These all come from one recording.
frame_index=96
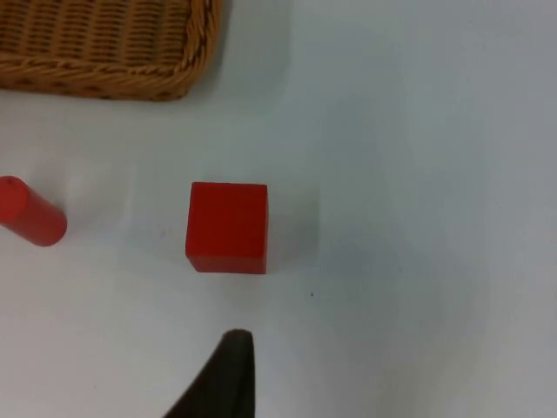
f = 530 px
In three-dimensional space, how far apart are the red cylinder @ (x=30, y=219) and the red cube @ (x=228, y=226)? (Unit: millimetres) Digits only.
121
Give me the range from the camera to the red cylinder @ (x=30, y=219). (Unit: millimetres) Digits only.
327
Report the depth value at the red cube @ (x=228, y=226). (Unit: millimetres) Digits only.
322
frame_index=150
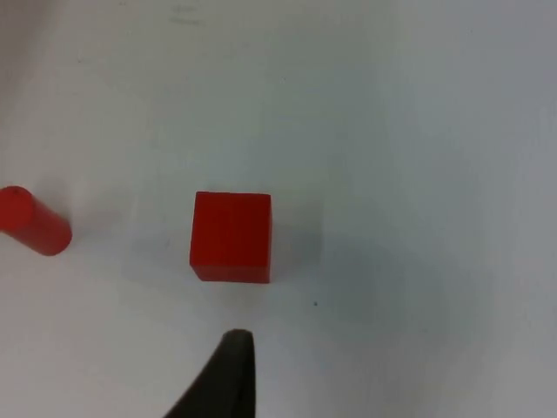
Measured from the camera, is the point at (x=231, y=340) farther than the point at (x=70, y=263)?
no
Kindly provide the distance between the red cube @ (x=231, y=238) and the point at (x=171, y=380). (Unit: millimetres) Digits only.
104
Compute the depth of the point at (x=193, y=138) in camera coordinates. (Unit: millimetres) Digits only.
404
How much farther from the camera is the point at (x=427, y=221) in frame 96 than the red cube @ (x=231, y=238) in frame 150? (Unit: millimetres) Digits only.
54
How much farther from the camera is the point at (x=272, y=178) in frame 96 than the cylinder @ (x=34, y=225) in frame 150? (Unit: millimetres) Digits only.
62
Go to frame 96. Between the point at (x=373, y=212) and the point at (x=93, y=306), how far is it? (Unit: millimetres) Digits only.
204
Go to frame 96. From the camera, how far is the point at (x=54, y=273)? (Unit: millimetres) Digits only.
365
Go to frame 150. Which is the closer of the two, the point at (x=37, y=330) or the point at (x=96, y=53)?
point at (x=37, y=330)
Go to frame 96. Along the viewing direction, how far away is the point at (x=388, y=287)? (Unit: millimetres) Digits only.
362
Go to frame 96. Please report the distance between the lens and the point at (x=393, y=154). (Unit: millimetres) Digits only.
394
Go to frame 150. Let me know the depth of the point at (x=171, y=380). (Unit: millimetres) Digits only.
346
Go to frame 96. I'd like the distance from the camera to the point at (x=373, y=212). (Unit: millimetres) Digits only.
380
